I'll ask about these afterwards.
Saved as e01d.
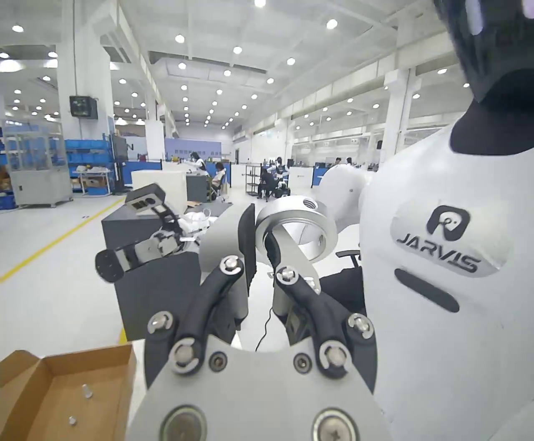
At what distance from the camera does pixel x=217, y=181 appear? 4.91 m
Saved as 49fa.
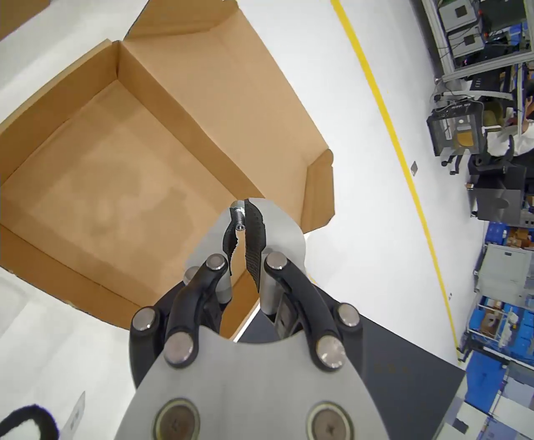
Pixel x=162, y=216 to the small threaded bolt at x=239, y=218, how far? 0.19 m
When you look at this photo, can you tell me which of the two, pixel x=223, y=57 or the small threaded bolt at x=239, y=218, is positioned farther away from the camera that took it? pixel x=223, y=57
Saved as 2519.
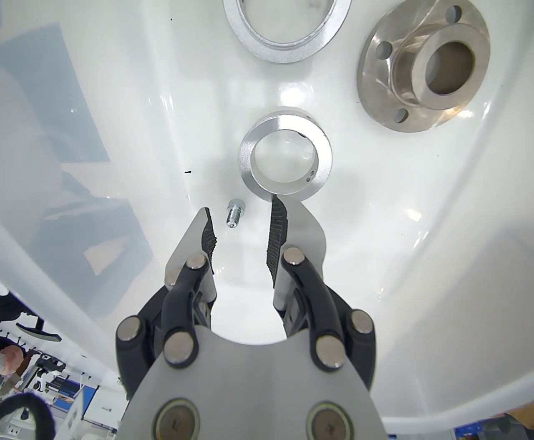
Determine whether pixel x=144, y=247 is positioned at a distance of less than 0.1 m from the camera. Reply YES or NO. NO
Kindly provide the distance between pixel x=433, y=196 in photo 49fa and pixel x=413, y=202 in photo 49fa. 0.58 m
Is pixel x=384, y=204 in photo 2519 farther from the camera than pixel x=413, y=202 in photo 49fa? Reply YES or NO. NO
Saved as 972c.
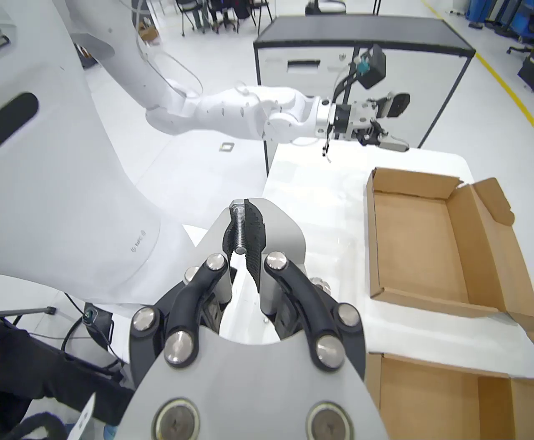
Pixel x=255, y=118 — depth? 0.42 m
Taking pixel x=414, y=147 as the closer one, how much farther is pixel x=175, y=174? 0.82 m
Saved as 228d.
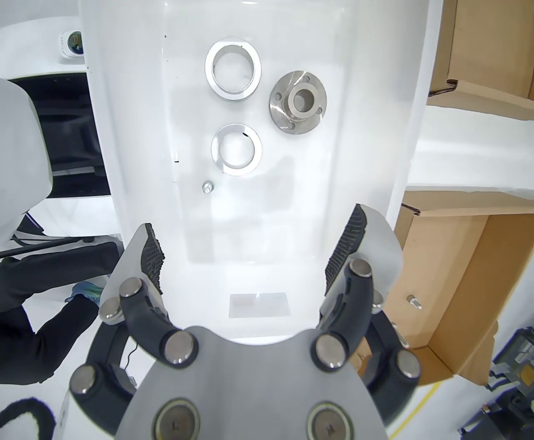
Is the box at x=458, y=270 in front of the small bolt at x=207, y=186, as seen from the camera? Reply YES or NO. NO
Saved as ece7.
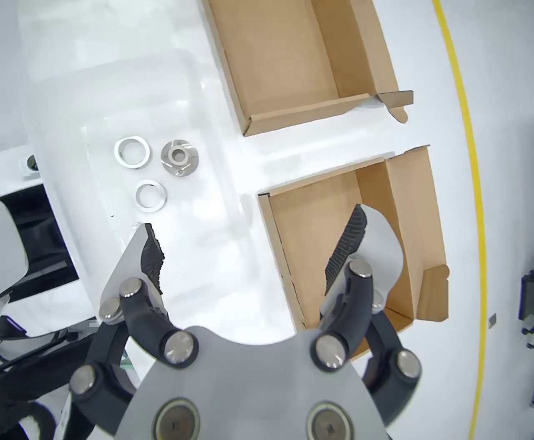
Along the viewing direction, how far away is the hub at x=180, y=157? 0.30 m
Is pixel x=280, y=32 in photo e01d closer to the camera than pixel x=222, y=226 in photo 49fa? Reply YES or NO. NO
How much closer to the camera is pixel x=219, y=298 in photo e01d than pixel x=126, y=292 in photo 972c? 0.28 m
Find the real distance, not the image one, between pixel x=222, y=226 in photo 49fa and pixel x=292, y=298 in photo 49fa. 0.05 m
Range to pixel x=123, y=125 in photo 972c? 2.28 m
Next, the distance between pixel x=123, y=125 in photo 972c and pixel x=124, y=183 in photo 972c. 2.56 m
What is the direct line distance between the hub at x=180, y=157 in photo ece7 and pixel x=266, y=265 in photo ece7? 0.23 m
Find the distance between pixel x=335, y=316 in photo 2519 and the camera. 0.07 m
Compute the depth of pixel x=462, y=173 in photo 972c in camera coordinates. 0.55 m
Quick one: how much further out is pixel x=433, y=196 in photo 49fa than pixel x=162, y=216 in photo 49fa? 2.09 m
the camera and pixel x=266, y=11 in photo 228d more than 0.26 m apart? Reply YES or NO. NO
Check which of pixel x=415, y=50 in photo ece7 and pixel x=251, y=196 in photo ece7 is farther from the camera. pixel x=415, y=50 in photo ece7
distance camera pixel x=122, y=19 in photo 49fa 0.22 m
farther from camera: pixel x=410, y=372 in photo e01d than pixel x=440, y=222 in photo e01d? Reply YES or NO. YES
